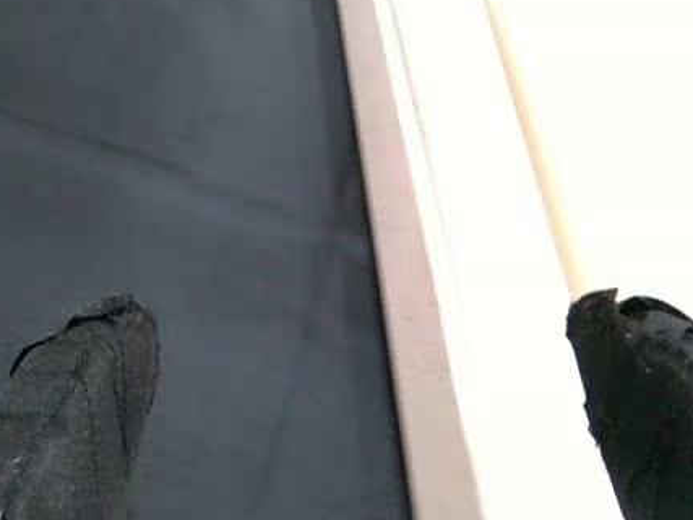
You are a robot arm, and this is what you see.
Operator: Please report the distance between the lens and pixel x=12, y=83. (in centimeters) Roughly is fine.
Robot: Roughly 20 cm from the viewpoint.
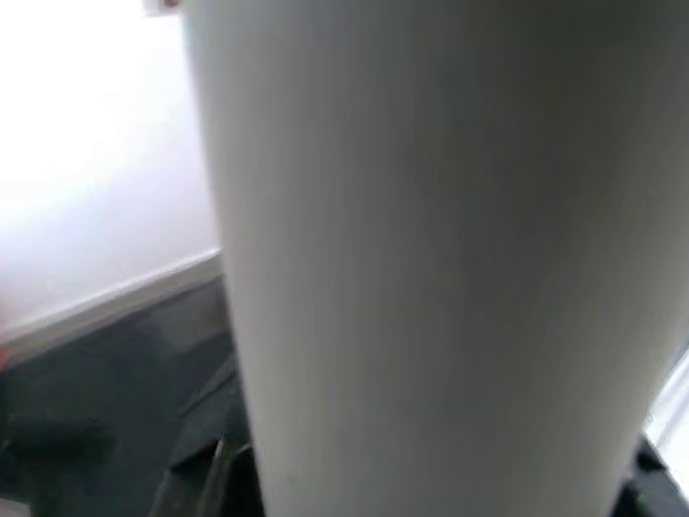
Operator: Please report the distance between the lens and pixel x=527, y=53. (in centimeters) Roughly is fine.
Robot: Roughly 4 cm from the viewpoint.
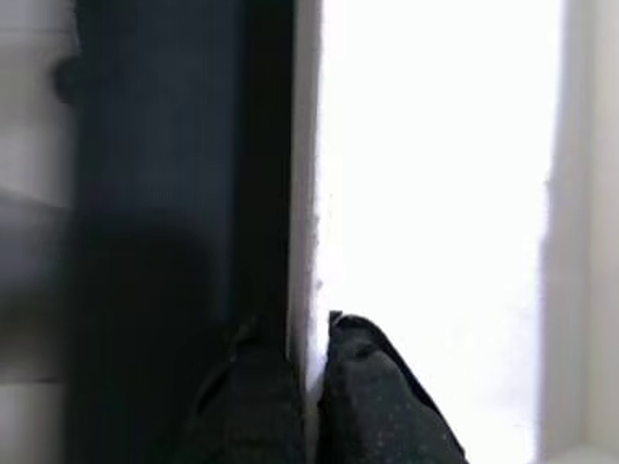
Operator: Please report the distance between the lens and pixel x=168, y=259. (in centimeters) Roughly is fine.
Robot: Roughly 15 cm from the viewpoint.
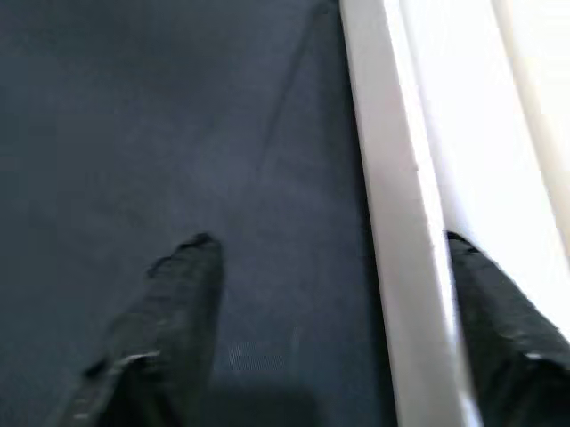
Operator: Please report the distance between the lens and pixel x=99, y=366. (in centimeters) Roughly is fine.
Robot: Roughly 6 cm from the viewpoint.
